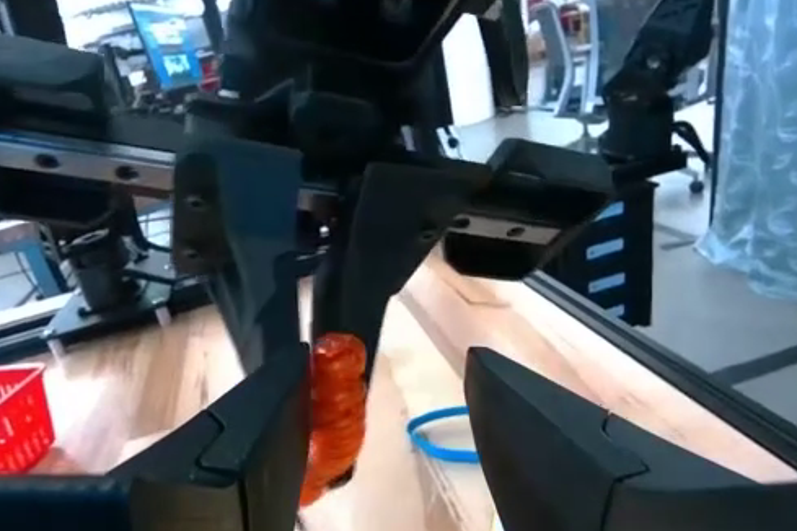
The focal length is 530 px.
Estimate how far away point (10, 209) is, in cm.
15.7
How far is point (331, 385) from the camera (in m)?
0.112
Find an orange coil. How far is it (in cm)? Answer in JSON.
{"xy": [341, 355], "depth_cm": 11.4}
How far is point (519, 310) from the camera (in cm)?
38.7
